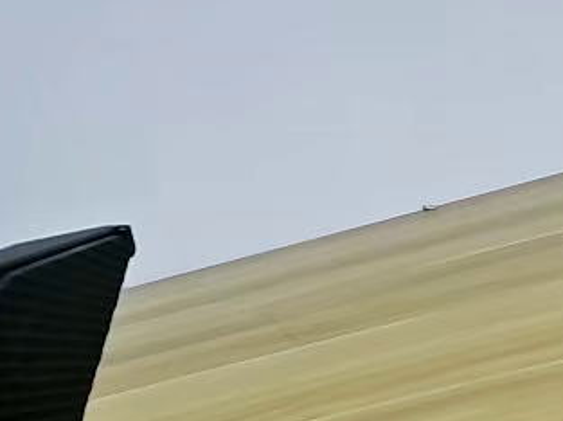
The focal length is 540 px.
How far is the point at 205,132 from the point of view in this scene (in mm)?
763

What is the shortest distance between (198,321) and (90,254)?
1.792ft

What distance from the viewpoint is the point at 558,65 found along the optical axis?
0.68m

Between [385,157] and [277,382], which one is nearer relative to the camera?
[277,382]

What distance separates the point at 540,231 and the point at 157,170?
0.51 m

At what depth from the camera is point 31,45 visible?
2.504 feet

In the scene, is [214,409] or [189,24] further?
[189,24]

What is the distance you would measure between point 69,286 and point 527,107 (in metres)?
0.72

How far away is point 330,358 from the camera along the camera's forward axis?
1.480 feet

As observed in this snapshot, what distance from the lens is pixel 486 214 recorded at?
66.6cm

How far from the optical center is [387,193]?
0.77 metres

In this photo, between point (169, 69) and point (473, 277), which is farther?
point (169, 69)

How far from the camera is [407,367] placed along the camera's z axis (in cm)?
40.2

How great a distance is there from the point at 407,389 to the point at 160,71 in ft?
1.80

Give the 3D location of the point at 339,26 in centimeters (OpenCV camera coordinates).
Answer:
(7.6, -24.3, 70.3)

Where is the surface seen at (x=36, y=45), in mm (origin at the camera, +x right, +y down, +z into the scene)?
(-325, -222, 763)

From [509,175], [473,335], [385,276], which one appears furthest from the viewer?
[509,175]

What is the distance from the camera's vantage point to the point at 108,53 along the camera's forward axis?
754 mm

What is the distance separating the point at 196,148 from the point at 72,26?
0.23m

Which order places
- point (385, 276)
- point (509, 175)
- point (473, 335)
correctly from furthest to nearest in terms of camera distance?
point (509, 175) > point (385, 276) > point (473, 335)

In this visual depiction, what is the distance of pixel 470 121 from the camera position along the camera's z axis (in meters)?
0.71

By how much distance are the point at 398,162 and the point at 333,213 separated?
120 millimetres

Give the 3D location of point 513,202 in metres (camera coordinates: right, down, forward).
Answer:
(0.302, -0.010, 0.681)
